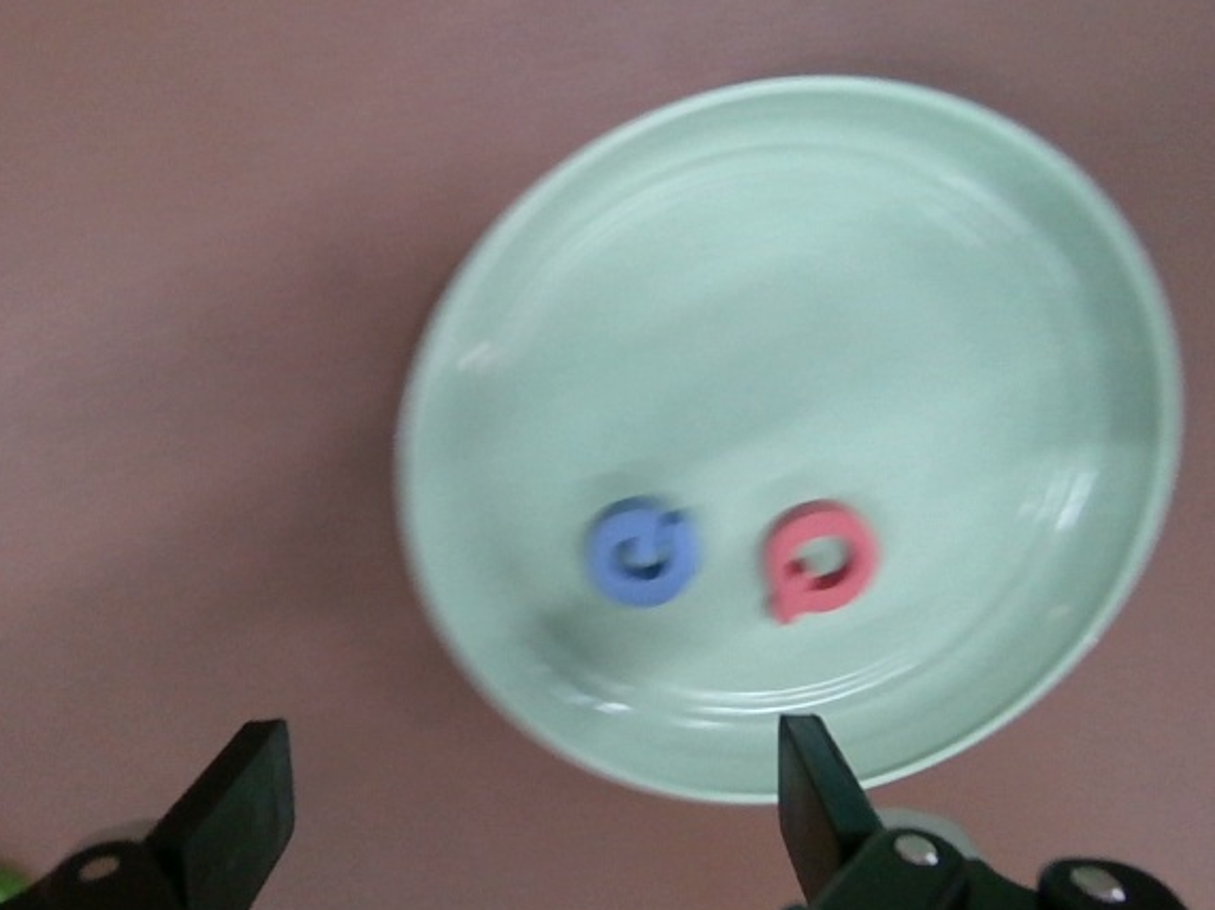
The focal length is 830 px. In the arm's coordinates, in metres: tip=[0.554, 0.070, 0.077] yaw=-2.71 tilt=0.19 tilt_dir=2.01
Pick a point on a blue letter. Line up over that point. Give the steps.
Blue letter: pixel (642, 550)
Going straight down, the gripper lands at: (547, 556)
Offset right in the picture ≈ 0.028 m
Offset up in the picture ≈ 0.003 m
Picture right, in the arm's axes = (cos(yaw), sin(yaw)) = (cos(-2.71), sin(-2.71)) = (-0.908, -0.418)
Picture up, in the arm's axes = (-sin(yaw), cos(yaw)) = (0.418, -0.908)
Move = offset right × picture right + offset up × picture up = 0.028 × (-0.908, -0.418) + 0.003 × (0.418, -0.908) = (-0.024, -0.014) m
New position = tip + move = (0.554, 0.070) + (-0.024, -0.014) = (0.530, 0.056) m
Distance to move = √((-0.024)² + (-0.014)²) = 0.028 m
Already lined up (within 0.02 m)? 0.028 ≥ 0.02, so no
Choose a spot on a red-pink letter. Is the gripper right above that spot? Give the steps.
Red-pink letter: pixel (819, 561)
Going straight down, the gripper lands at: (547, 556)
Offset right in the picture ≈ 0.079 m
Offset up in the picture ≈ -0.005 m
Picture right, in the arm's axes = (cos(yaw), sin(yaw)) = (cos(-2.71), sin(-2.71)) = (-0.908, -0.418)
Picture up, in the arm's axes = (-sin(yaw), cos(yaw)) = (0.418, -0.908)
Move = offset right × picture right + offset up × picture up = 0.079 × (-0.908, -0.418) + (-0.005) × (0.418, -0.908) = (-0.074, -0.028) m
New position = tip + move = (0.554, 0.070) + (-0.074, -0.028) = (0.480, 0.042) m
Distance to move = √((-0.074)² + (-0.028)²) = 0.079 m
Lined up (within 0.02 m)? 0.079 ≥ 0.02, so no
